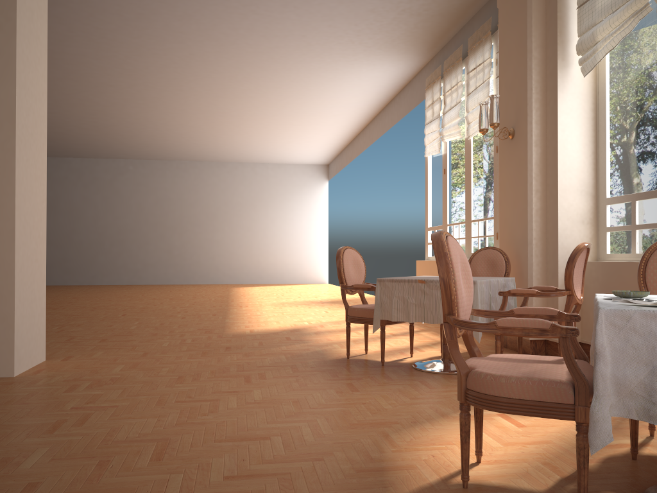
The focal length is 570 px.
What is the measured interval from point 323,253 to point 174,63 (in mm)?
10596

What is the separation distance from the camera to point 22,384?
3.70 meters

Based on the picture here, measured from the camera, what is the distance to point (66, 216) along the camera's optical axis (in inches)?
702

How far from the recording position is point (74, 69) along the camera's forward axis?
956cm

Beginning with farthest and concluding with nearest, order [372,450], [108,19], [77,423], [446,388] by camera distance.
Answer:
1. [108,19]
2. [446,388]
3. [77,423]
4. [372,450]

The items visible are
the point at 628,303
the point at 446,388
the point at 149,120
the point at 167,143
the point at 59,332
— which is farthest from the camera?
the point at 167,143

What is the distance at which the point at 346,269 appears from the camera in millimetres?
4703

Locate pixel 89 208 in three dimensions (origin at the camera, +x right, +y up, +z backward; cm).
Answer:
(-754, 142, -1795)

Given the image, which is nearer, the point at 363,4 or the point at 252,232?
the point at 363,4

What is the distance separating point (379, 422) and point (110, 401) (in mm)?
1565

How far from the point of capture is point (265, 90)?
10.8 metres

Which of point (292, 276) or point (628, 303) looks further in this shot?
point (292, 276)

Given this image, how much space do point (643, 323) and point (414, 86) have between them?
8.94 metres

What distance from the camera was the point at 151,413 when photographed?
119 inches

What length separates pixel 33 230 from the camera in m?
4.30

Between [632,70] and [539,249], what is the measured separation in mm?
1533

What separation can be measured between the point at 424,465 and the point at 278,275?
1674 cm

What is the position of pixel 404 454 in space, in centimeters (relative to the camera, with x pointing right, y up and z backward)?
(32, -84, -238)

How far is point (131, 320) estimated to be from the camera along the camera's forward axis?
25.1 ft

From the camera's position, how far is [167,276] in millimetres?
18294

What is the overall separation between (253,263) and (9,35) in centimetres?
1489

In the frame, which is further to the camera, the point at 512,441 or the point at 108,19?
the point at 108,19

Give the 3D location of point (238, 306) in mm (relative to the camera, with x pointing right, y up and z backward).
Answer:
(-1560, -918, -9843)
